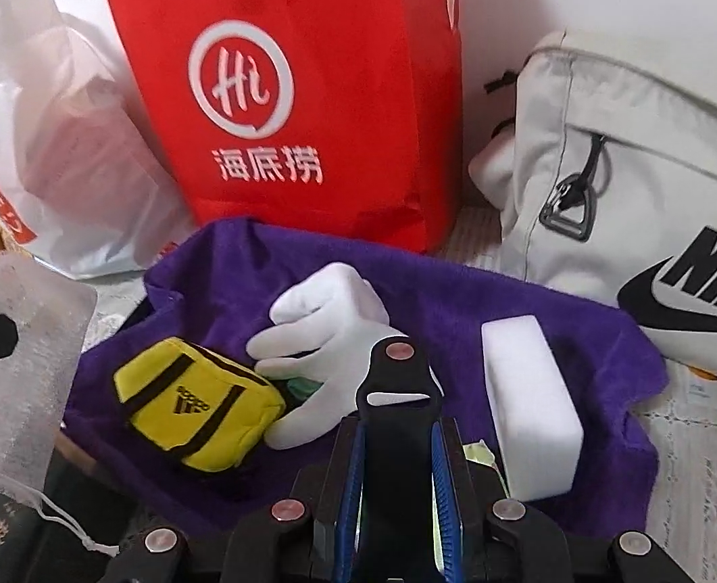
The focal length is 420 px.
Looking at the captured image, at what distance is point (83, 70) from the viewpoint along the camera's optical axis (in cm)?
28.4

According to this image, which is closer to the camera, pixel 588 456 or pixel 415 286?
pixel 588 456

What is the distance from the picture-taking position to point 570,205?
216 millimetres

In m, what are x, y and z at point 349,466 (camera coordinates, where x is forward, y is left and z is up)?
(0.093, 0.003, -0.042)

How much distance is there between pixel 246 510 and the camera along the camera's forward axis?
19.4cm

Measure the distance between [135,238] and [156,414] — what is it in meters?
0.203

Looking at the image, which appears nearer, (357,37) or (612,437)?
(612,437)

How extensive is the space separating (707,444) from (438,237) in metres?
0.240

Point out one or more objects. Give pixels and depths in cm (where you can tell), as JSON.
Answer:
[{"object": "white sponge block", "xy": [532, 399], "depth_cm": 15.7}, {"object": "grey Nike bag", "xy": [714, 216], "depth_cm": 15.9}, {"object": "white glove", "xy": [329, 311], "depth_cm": 23.5}, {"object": "towel", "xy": [457, 297], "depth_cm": 26.1}, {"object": "dark book", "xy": [25, 541]}]

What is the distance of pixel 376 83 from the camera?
0.210 metres

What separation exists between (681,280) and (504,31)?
0.757 ft

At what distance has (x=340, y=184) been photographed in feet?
0.883

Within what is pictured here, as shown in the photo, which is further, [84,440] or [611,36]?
[84,440]

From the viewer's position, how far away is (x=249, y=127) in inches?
10.33

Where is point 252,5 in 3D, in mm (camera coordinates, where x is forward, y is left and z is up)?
(195, 65, 166)

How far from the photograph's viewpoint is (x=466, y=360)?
0.805 ft

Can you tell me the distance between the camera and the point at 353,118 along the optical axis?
0.756 feet

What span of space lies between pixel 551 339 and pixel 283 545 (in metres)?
0.216
